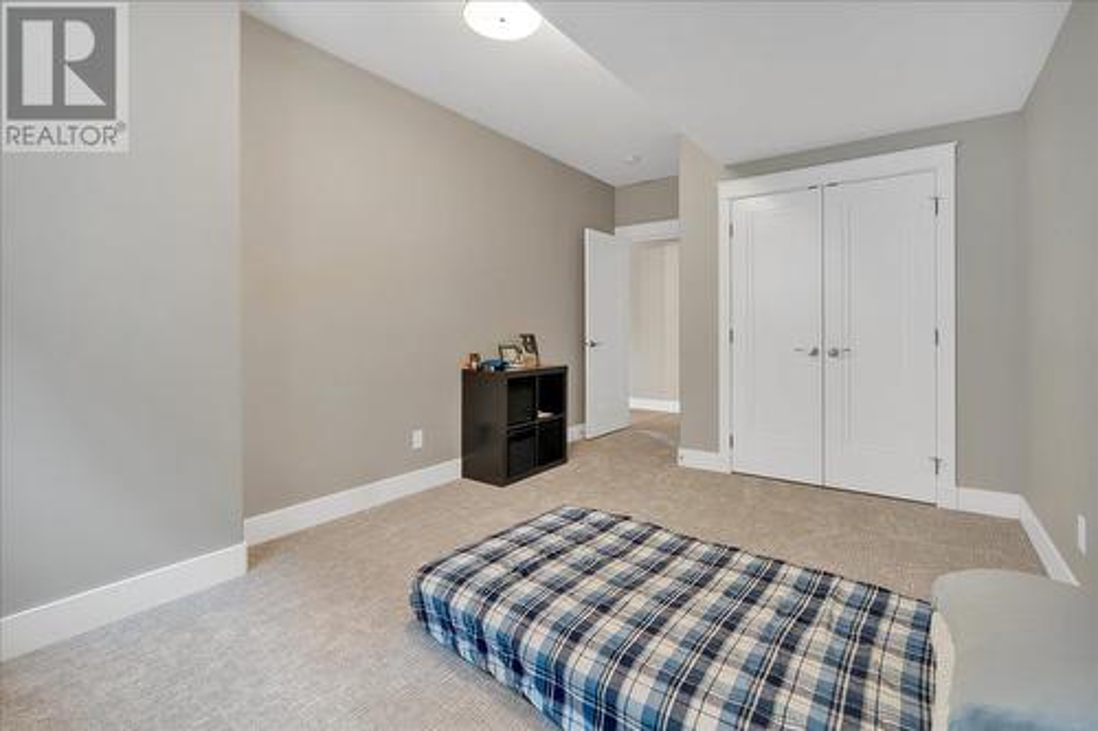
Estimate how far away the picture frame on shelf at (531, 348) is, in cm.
452.7
